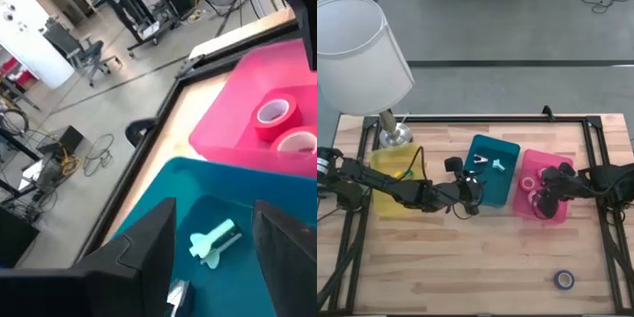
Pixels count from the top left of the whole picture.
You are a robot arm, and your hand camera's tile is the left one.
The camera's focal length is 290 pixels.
The along-axis distance from the fingertips to the pale green stapler remover at column 214, row 239 works out to 15 cm.
To face the pale green stapler remover at column 214, row 239 head-on, the arm should shift in its camera frame down.
